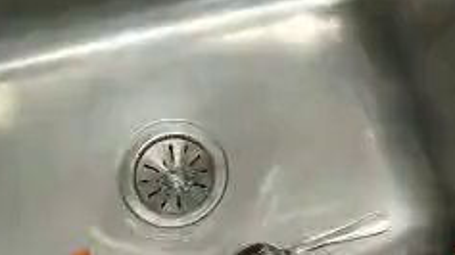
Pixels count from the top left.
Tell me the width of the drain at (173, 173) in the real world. roughly 10.3 cm
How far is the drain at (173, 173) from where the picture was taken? I'd estimate 47.1 cm.
